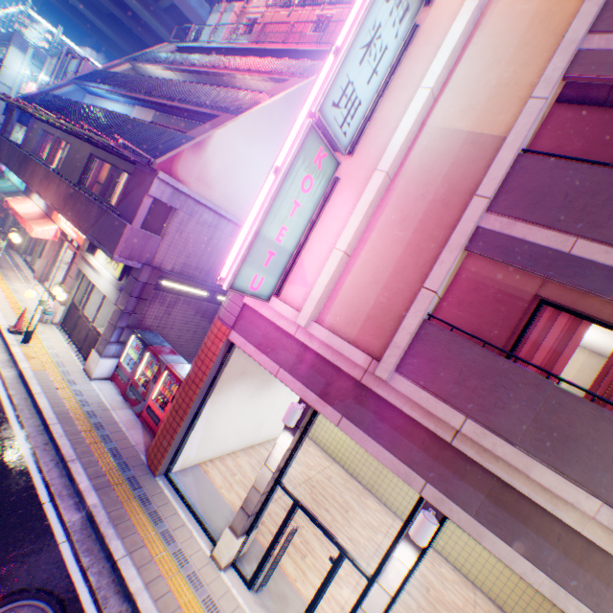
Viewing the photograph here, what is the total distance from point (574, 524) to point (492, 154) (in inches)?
228

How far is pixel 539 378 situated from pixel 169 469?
8820mm

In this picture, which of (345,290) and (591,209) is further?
(345,290)

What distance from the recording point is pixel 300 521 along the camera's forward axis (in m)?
9.21

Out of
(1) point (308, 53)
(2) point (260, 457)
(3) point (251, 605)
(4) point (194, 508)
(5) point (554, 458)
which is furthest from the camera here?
(1) point (308, 53)

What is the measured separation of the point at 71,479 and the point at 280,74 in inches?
632

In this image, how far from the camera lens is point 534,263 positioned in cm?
473

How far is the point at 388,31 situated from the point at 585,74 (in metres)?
3.42

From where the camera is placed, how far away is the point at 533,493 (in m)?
4.35

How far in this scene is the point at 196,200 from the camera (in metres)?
10.6

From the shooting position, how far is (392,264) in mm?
6004

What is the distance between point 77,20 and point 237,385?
67.4m

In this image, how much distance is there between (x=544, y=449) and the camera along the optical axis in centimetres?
430

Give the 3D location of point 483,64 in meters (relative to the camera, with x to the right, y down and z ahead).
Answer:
(3.35, -4.58, 5.81)

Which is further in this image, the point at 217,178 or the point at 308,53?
the point at 308,53

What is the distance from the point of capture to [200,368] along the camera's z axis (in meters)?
8.01

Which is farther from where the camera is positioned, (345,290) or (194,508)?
(194,508)

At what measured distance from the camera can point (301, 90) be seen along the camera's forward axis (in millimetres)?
11742

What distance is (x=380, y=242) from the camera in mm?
6199

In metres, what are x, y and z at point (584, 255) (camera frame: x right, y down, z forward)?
(4.05, -0.75, 4.46)

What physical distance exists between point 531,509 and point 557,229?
13.6 feet

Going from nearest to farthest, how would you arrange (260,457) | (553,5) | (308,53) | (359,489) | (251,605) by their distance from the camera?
(553,5) → (251,605) → (260,457) → (359,489) → (308,53)

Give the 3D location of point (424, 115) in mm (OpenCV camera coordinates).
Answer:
(2377, -3840, 6160)
